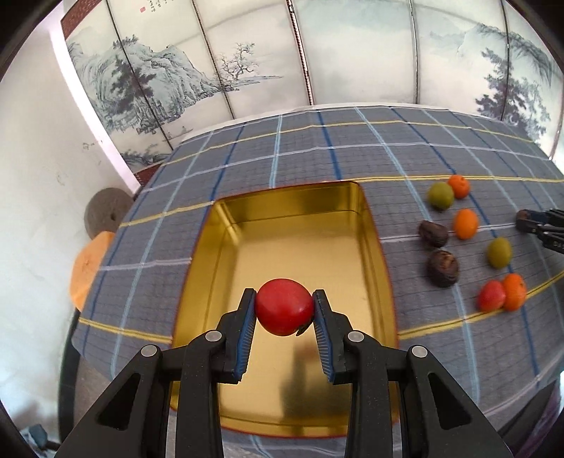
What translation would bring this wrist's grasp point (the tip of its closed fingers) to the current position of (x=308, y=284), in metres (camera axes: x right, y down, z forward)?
(0.026, 0.012, 0.086)

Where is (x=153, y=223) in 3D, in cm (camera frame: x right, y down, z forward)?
(-23.4, -2.7, 34.4)

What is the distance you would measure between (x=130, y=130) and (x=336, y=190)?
154.8 cm

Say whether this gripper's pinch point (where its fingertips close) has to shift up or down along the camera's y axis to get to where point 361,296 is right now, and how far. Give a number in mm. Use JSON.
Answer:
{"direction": "down", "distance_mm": 21}

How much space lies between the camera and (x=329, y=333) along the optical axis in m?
0.082

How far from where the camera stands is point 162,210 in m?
0.363

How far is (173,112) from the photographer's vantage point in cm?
102.0

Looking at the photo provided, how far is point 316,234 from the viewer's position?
0.253 metres

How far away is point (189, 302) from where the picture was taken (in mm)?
186

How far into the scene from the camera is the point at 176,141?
1189 mm

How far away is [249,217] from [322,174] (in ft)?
0.441

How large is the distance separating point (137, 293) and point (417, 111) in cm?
74.1

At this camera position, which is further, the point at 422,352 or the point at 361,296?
the point at 361,296

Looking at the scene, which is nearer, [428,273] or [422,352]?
[422,352]

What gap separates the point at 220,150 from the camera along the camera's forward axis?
0.461 m

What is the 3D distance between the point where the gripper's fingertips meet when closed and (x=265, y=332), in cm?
8.6

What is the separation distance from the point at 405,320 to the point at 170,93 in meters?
1.410

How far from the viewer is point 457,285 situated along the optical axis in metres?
0.171

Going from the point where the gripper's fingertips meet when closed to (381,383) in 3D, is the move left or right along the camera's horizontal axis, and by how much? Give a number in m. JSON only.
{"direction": "right", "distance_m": 0.031}

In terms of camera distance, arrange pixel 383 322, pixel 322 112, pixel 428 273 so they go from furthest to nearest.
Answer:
pixel 322 112
pixel 428 273
pixel 383 322

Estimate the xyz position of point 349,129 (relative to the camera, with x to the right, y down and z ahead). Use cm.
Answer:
(14.3, -23.4, 40.7)

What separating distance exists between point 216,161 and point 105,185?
145.4 centimetres

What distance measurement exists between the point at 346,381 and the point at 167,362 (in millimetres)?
68

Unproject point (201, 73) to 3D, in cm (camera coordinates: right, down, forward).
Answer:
(-43.1, -88.0, 84.8)

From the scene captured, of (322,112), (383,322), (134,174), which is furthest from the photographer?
(134,174)

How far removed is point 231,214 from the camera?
10.68 inches
